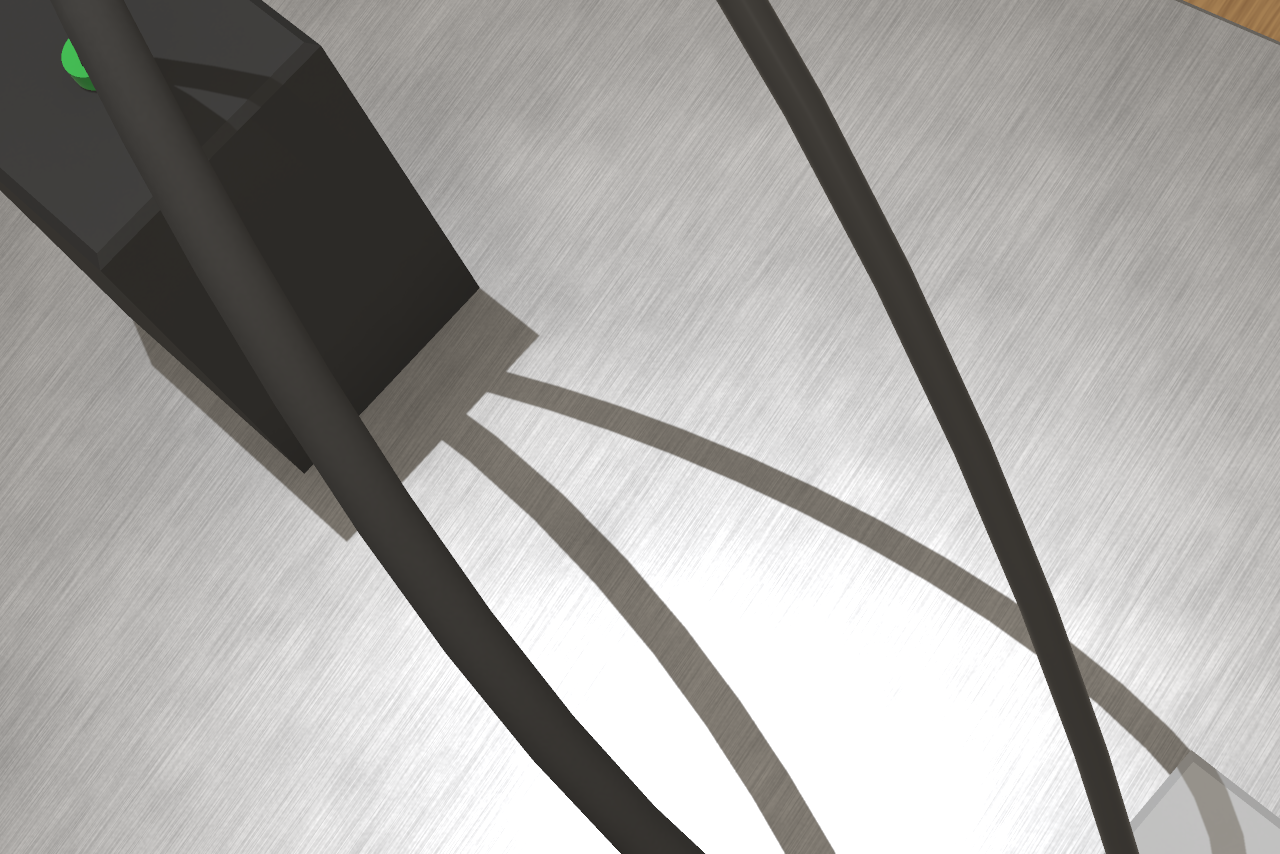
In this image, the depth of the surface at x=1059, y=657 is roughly three hundred twenty millimetres.
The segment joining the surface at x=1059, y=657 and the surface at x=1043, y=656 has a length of two millimetres.
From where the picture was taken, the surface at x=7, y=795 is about five hundred seven millimetres away.
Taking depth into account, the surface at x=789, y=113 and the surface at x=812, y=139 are four millimetres apart.
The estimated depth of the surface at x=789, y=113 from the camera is two hundred fifty-nine millimetres.
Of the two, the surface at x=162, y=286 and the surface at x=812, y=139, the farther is the surface at x=162, y=286.
